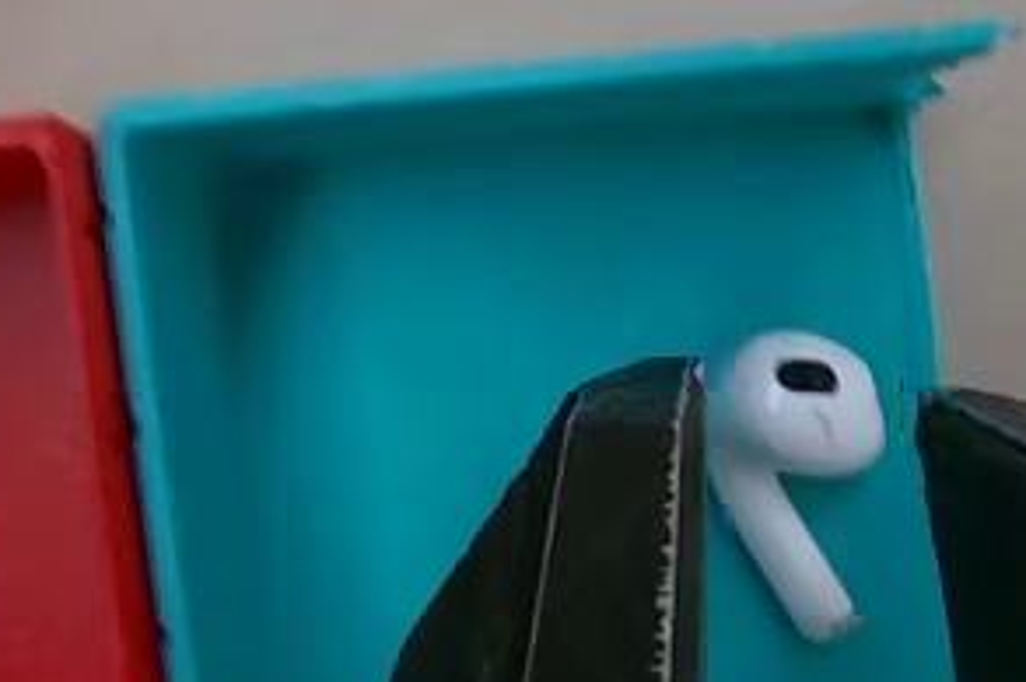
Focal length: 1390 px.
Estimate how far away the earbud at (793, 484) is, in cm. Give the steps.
Real size ≈ 3.2 cm
Edges: (788, 619), (799, 329)
Apparent size = √((799 - 788)² + (619 - 329)²) = 290 px
Depth = focal length × real size / apparent size = 1390 × 3.2 / 290 = 15.3 cm
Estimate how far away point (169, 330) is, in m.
0.126
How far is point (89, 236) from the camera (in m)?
0.126
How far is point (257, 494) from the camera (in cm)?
14.5
